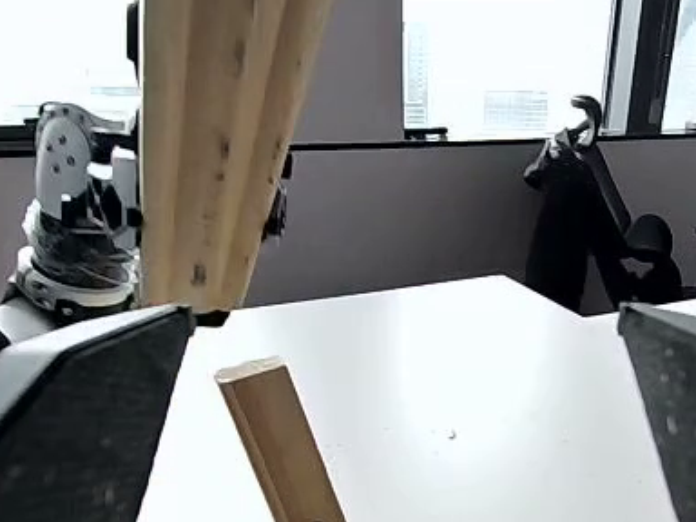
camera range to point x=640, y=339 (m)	0.085
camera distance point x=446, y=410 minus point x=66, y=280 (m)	0.237
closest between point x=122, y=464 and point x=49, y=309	point x=122, y=464
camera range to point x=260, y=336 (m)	0.836
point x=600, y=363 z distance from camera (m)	0.702
